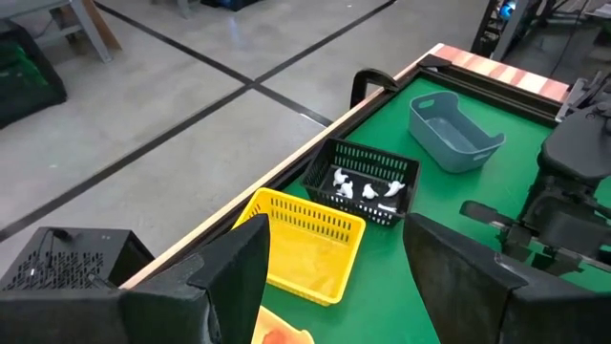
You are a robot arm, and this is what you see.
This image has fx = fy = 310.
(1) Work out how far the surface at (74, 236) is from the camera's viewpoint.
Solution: Roughly 736 mm from the viewpoint.
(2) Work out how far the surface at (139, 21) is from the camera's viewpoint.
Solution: Roughly 2859 mm from the viewpoint.
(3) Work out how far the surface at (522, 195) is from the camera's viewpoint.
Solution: Roughly 492 mm from the viewpoint.
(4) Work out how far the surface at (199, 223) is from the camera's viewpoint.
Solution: Roughly 1391 mm from the viewpoint.
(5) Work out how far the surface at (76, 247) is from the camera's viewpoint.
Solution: Roughly 717 mm from the viewpoint.
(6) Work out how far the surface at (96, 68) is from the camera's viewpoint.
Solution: Roughly 2290 mm from the viewpoint.
